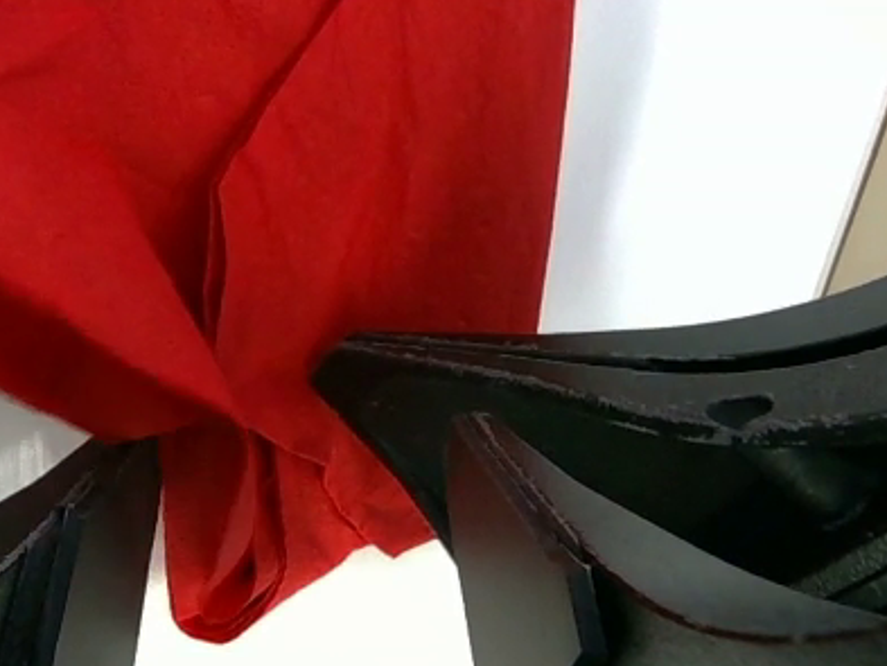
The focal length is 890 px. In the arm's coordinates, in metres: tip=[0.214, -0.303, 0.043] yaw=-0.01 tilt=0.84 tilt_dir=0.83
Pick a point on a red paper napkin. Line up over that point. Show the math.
Red paper napkin: at (197, 134)
Spot straight below the gripper: (242, 412)
Offset right in the picture ≈ -0.004 m
Offset up in the picture ≈ 0.050 m
Picture right, in the arm's axes = (cos(yaw), sin(yaw)) = (cos(-0.01), sin(-0.01)) = (1.000, -0.010)
Picture up, in the arm's axes = (-sin(yaw), cos(yaw)) = (0.010, 1.000)
Move = offset right * picture right + offset up * picture up = -0.004 * (1.000, -0.010) + 0.050 * (0.010, 1.000) = (-0.004, 0.050) m
New position = tip + move = (0.214, -0.303) + (-0.004, 0.050) = (0.210, -0.253) m
Distance to move = sqrt((-0.004)^2 + 0.050^2) = 0.050 m
Already lined up (within 0.02 m)? 0.050 >= 0.02, so no
